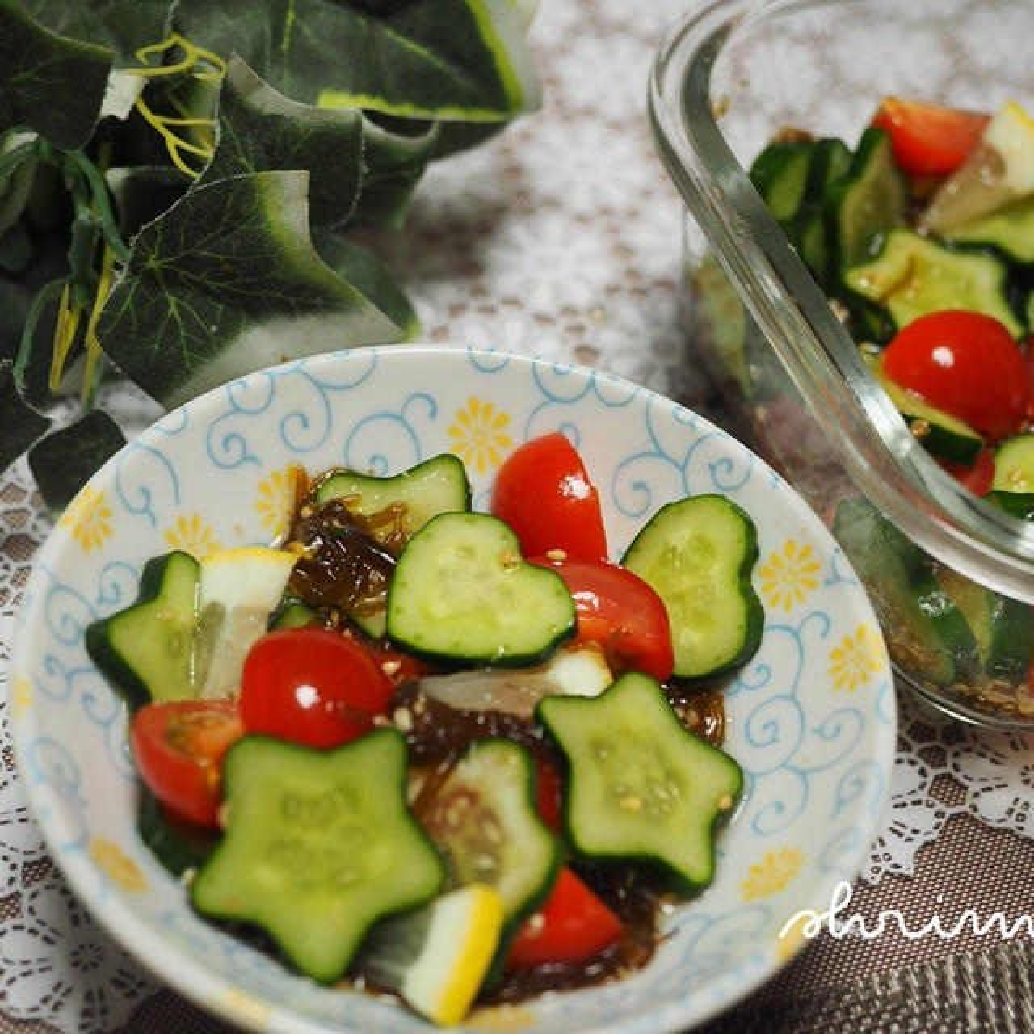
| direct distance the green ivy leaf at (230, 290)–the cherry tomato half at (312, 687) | 8.4 cm. |
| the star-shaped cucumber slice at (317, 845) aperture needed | 3.3 cm. |
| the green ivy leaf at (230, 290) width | 4.1 cm. |
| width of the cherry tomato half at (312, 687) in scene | 2.2 cm. |
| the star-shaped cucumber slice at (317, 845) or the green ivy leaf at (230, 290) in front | The star-shaped cucumber slice. |
